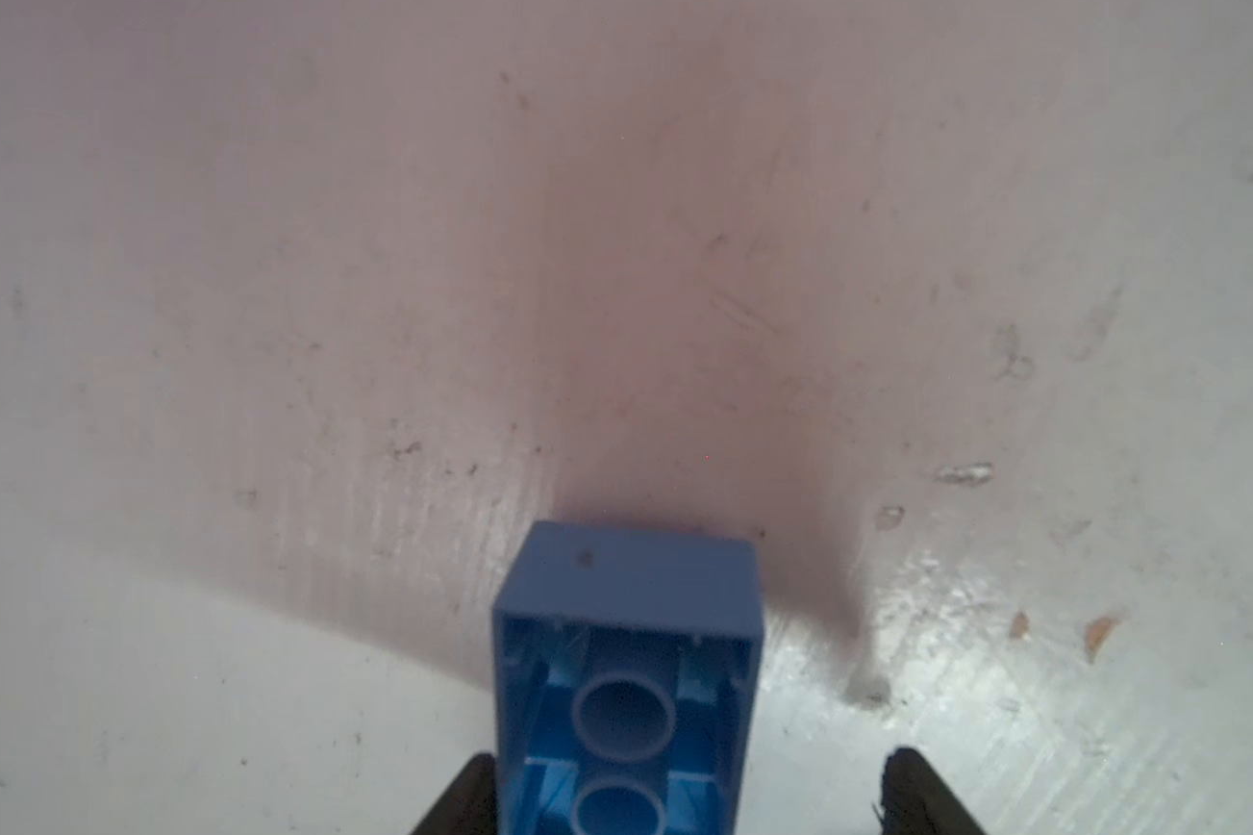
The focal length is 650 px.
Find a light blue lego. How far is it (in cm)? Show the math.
Pixel: (623, 764)
Opposite edges: (496, 744), (742, 778)
Apparent size = √((742 - 496)² + (778 - 744)²) = 248 px
Physical size ≈ 3.1 cm
Distance = focal length · physical size / apparent size = 650 · 3.1 / 248 = 8.1 cm
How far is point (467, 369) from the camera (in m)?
0.089
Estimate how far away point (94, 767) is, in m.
0.116
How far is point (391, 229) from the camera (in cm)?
8.3
